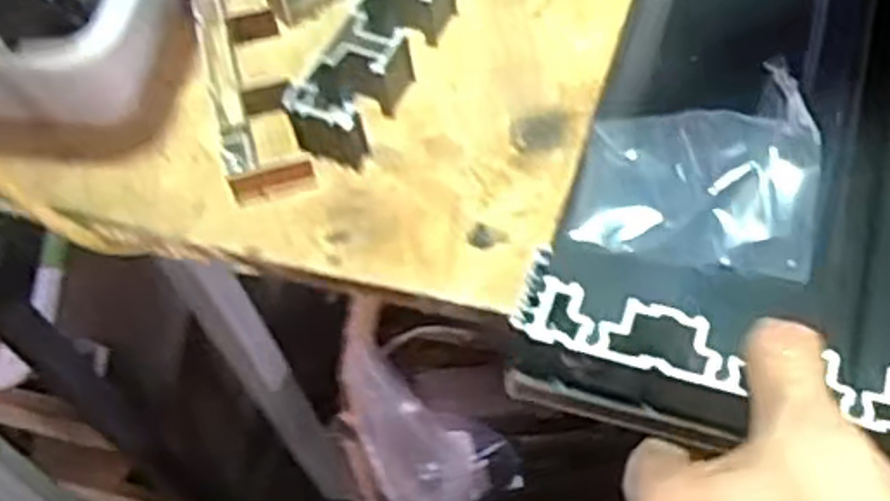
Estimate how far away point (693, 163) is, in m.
0.404
